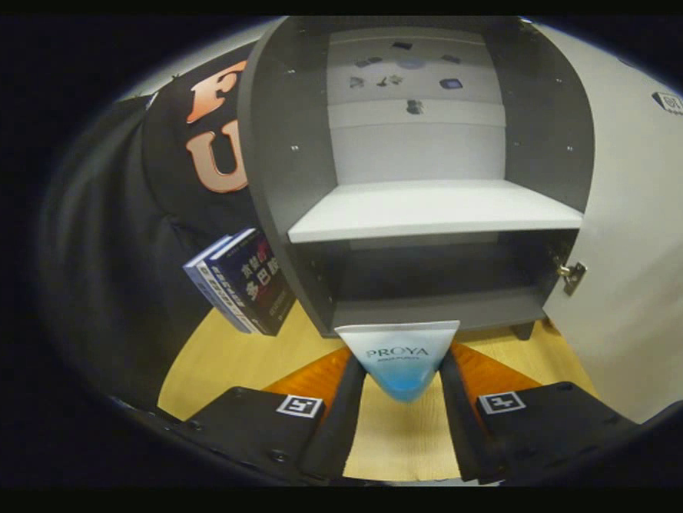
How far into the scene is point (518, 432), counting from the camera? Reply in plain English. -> The z-distance from the camera to point (518, 432) is 42 mm.
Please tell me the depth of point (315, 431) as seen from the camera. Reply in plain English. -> The distance from the camera to point (315, 431) is 66 mm.
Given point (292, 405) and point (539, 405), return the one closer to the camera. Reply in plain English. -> Of point (292, 405) and point (539, 405), the lower depth value goes to point (539, 405).
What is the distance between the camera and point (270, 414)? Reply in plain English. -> In this image, the depth of point (270, 414) is roughly 70 mm.
